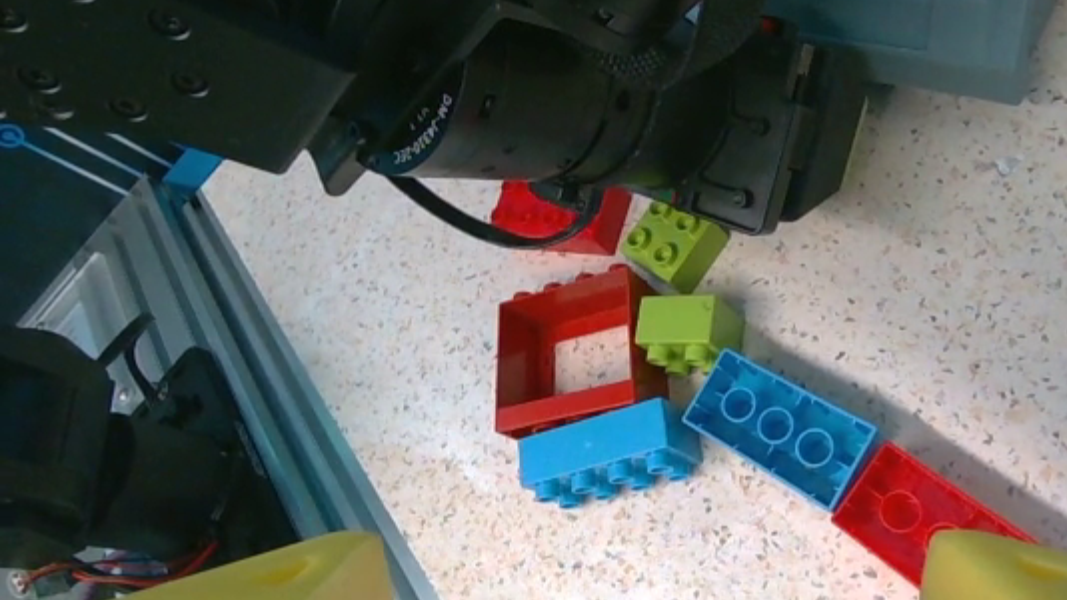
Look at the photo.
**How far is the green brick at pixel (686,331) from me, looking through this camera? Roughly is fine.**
roughly 29 centimetres

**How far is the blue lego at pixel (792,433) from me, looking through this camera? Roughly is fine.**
roughly 27 centimetres

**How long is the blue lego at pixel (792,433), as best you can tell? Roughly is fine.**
roughly 6 centimetres

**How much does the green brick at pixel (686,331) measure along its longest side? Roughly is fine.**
roughly 4 centimetres

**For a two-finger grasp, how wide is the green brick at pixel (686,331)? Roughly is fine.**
roughly 3 centimetres

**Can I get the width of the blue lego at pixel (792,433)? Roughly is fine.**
roughly 3 centimetres

